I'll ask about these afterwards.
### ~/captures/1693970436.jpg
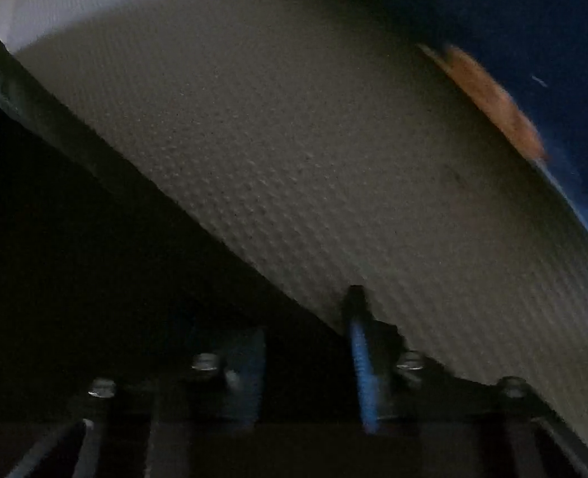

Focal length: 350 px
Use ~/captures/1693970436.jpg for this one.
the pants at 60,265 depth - 161mm
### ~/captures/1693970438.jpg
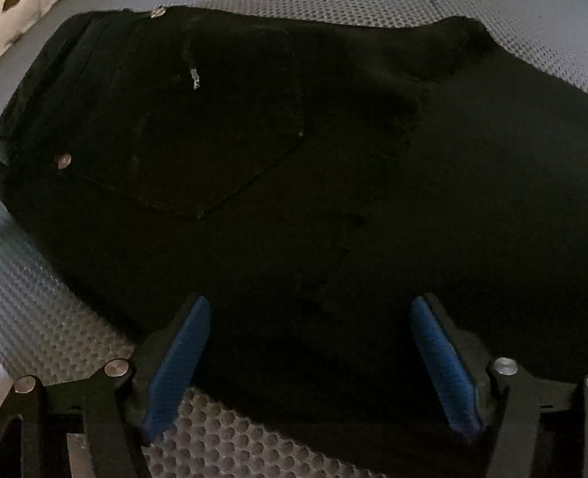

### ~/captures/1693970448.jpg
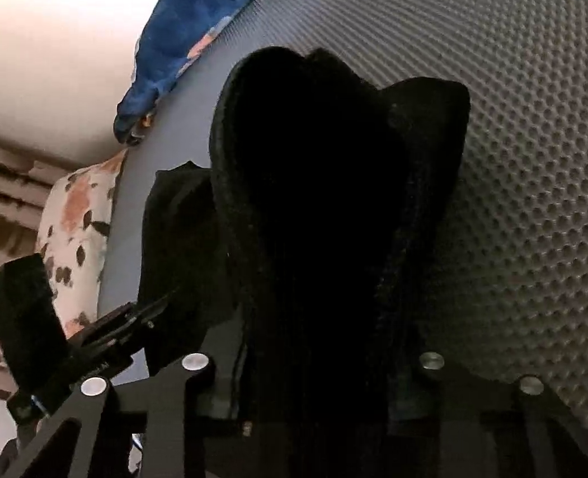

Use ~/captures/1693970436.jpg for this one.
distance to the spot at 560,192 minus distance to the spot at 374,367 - 22mm
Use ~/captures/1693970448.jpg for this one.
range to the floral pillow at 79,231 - 794mm
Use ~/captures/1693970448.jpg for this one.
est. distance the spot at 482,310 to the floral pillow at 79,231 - 936mm
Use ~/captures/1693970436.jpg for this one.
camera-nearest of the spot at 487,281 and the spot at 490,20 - the spot at 490,20
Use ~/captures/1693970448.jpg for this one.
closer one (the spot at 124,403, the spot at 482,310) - the spot at 124,403
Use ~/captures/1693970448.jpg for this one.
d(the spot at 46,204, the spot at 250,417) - 1193mm
